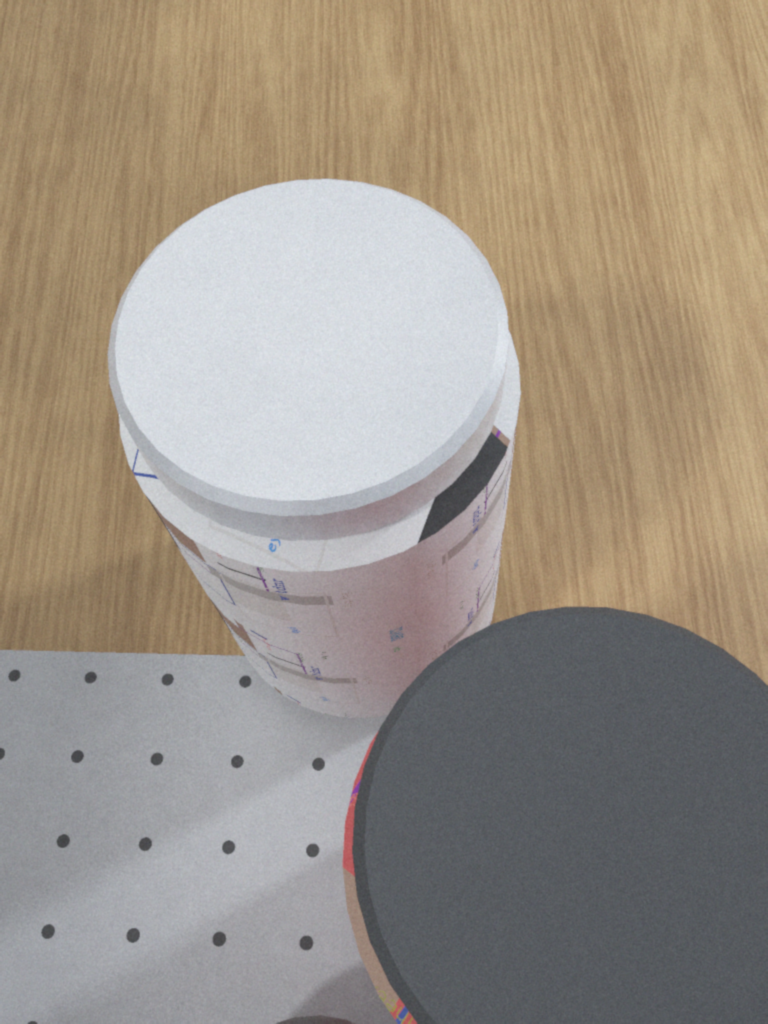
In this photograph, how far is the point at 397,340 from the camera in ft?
0.615

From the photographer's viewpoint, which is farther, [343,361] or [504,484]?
[504,484]

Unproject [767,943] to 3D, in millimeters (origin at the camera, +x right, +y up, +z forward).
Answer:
(53, -59, 139)

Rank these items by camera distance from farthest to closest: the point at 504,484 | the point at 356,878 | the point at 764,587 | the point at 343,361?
1. the point at 764,587
2. the point at 504,484
3. the point at 343,361
4. the point at 356,878

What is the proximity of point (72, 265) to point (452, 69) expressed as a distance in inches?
6.80

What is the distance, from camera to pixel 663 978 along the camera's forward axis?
5.43 inches

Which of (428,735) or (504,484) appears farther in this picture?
(504,484)

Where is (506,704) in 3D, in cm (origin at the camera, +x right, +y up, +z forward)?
(1.9, -2.9, 15.5)

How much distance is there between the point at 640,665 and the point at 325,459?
6.3cm

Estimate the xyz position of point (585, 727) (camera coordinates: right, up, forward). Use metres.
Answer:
(0.030, -0.032, 0.153)

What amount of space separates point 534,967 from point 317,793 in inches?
6.32

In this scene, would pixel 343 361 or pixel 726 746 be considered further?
pixel 343 361

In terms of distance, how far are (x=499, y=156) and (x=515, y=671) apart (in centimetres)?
28.7

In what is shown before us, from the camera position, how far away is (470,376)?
0.183 metres

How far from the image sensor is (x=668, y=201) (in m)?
0.378

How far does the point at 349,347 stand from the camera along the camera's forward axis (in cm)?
18.7

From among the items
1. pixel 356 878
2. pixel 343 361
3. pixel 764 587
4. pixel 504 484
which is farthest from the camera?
pixel 764 587

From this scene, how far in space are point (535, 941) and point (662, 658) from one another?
4.6 centimetres

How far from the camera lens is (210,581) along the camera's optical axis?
0.221m

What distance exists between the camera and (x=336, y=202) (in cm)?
20.2

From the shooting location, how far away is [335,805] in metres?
0.292

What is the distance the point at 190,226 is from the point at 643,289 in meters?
0.209

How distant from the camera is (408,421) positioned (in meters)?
0.180
